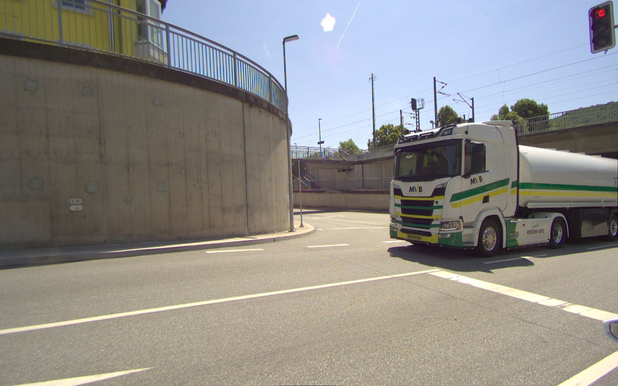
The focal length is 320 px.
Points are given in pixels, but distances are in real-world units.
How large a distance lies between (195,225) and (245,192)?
227 centimetres

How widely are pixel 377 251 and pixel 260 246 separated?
3527 mm

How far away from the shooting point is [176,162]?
29.7ft

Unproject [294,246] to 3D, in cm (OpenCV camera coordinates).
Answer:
(-50, 150, 963)

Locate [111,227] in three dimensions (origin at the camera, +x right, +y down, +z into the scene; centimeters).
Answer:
(-502, 78, 795)

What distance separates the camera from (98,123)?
780 cm

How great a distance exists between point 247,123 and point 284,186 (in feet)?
12.5

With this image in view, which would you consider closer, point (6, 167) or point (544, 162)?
point (6, 167)

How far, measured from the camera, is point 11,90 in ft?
22.9

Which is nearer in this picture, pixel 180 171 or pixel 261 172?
pixel 180 171

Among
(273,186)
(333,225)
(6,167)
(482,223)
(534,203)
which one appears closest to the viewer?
(6,167)

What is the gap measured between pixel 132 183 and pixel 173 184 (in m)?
1.04

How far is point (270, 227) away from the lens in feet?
41.3

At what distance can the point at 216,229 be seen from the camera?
393 inches

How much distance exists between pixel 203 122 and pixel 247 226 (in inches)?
146

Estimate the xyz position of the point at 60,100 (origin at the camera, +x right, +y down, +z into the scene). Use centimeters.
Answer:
(-586, -214, 741)

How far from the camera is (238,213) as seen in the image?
10798 mm

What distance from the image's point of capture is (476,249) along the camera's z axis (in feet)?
30.7

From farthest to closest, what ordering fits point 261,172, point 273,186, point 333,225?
point 333,225
point 273,186
point 261,172

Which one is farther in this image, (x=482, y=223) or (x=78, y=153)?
(x=482, y=223)

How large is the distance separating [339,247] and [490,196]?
438cm

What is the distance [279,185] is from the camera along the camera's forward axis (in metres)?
13.7

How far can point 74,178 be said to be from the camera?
7.51 metres
